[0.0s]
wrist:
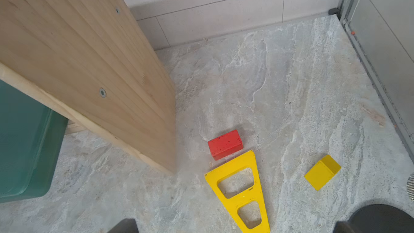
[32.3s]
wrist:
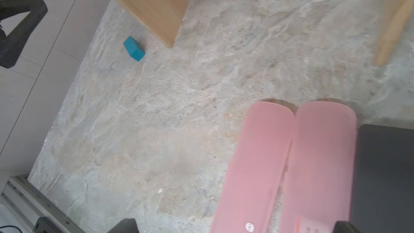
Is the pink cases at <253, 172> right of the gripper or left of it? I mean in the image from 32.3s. right
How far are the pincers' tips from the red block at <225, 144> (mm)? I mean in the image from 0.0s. 276 millimetres
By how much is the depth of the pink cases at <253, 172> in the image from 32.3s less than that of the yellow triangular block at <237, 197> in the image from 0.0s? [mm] 46 millimetres
